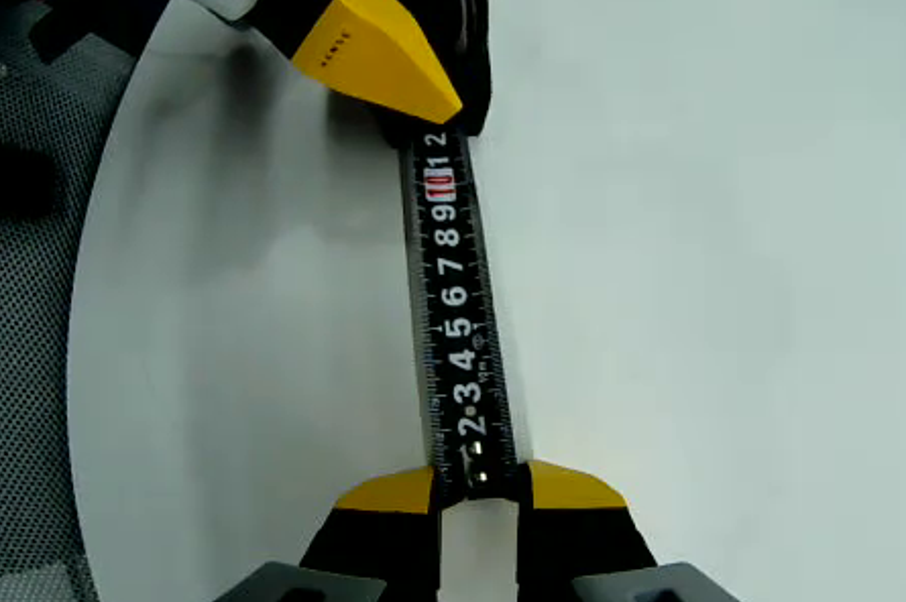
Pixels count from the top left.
The image puts the tape measure at a depth of 12 cm.
The estimated width of the tape measure is 2 cm.
